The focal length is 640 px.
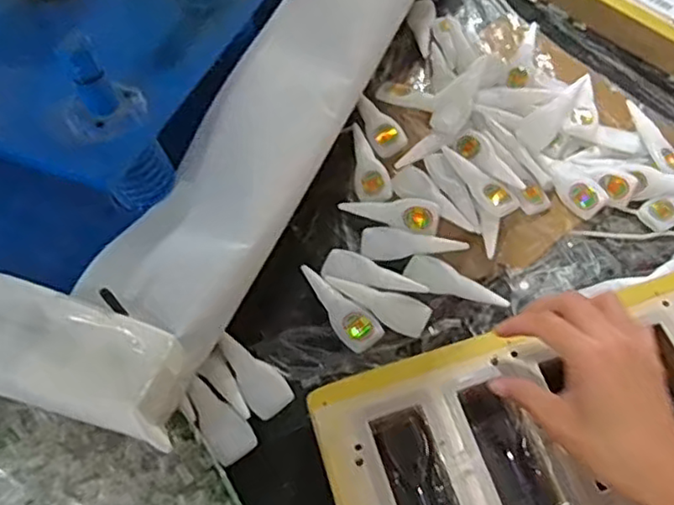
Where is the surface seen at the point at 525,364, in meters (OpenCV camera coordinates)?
(0.133, 0.078, 0.433)

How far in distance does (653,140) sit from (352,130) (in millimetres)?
270

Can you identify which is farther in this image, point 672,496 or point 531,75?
point 531,75

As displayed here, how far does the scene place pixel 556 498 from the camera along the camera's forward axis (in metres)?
0.388

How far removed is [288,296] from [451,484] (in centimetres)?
20.0

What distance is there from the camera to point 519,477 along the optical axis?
39.9 cm

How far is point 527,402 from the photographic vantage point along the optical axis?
379mm

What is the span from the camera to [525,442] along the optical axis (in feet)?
1.335

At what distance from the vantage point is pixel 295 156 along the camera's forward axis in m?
0.500

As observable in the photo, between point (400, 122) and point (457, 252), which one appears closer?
point (457, 252)

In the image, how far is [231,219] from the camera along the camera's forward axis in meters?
0.461

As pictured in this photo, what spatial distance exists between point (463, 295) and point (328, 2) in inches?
10.56

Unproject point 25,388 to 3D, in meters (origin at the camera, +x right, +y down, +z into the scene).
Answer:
(-0.191, 0.086, 0.423)

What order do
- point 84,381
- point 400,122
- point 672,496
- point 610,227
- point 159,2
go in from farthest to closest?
point 400,122
point 610,227
point 159,2
point 84,381
point 672,496

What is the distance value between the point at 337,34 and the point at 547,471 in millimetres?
381

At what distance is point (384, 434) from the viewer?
419mm

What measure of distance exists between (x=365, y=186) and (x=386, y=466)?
0.248 metres

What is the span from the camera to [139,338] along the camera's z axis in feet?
1.357

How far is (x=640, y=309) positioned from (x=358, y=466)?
9.21 inches

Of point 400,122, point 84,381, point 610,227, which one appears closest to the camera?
point 84,381

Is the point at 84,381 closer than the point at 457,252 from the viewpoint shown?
Yes

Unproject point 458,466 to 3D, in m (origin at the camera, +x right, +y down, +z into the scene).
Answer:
(0.080, 0.138, 0.401)

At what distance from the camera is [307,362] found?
19.17 inches
